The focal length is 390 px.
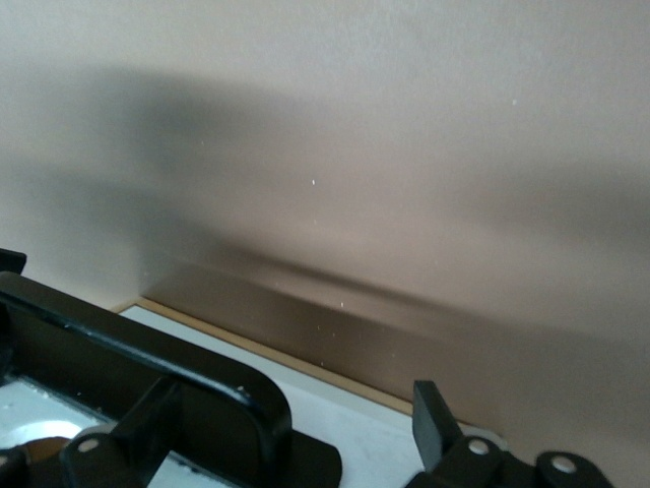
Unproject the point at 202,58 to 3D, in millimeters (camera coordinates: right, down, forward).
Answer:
(-87, -130, 271)

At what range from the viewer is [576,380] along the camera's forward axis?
0.24 m

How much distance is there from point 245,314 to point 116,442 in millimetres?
220

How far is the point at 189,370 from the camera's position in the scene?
0.466 ft

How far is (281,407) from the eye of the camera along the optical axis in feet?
0.48

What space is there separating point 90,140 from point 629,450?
1.508 ft

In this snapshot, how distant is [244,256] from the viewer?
31.3cm

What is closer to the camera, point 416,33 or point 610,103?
point 610,103

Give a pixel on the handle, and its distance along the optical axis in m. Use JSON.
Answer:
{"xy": [132, 336], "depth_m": 0.157}

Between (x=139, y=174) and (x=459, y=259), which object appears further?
(x=139, y=174)

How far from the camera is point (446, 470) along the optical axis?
0.301 ft

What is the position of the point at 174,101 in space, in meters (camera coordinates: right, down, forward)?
(-0.115, -0.108, 0.292)

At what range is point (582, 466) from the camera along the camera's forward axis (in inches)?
3.67

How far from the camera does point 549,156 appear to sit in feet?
0.68

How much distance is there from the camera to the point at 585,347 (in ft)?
0.76

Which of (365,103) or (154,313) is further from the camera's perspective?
(154,313)

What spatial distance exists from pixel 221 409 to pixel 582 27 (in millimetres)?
240

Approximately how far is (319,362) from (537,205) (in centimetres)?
19.6
